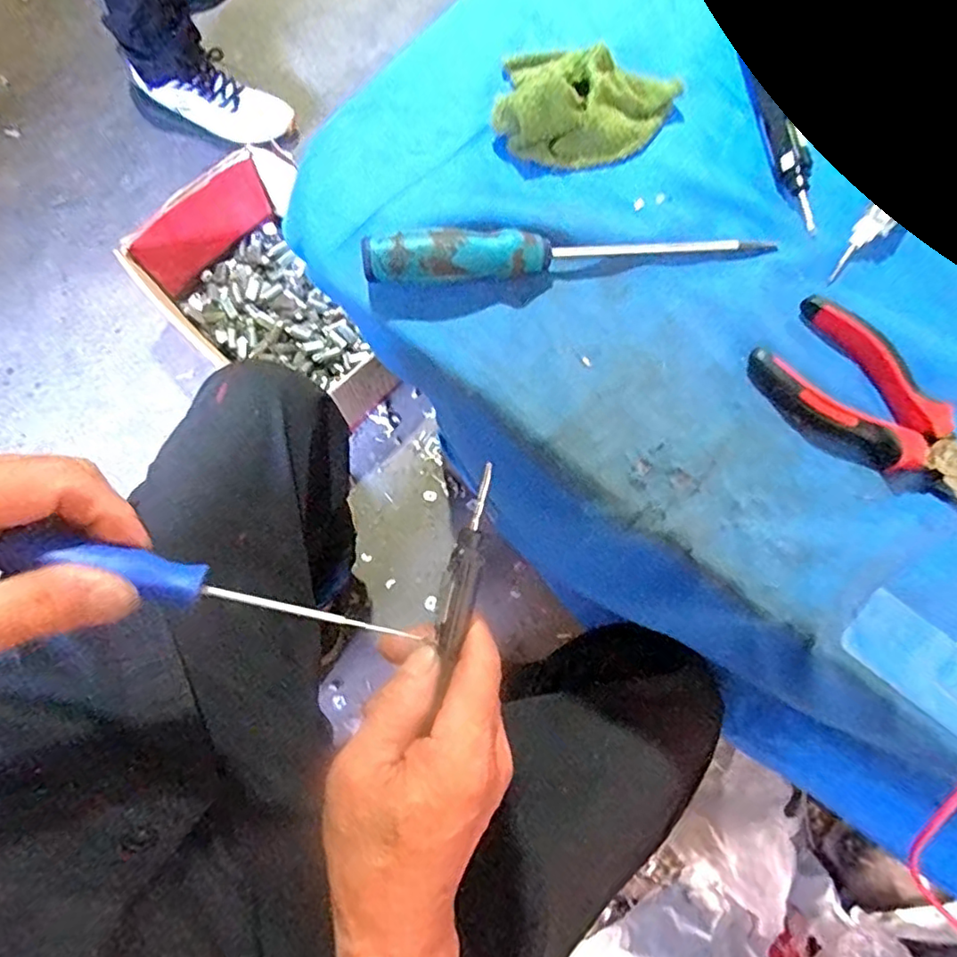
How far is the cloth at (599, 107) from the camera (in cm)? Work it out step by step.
Opposite edges: (492, 120), (682, 93)
Real span ≈ 12.0 cm
Apparent span = √((682 − 492)² + (120 − 93)²) = 192 px
Focal length ≈ 610 px
Depth = focal length × real span / apparent span = 610 × 12.0 / 192 = 38.1 cm
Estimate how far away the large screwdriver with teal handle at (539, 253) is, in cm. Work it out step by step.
Opposite edges: (360, 251), (774, 251)
Real span ≈ 24.1 cm
Apparent span = 774 − 360 = 414 px
Depth = focal length × real span / apparent span = 610 × 24.1 / 414 = 35.5 cm
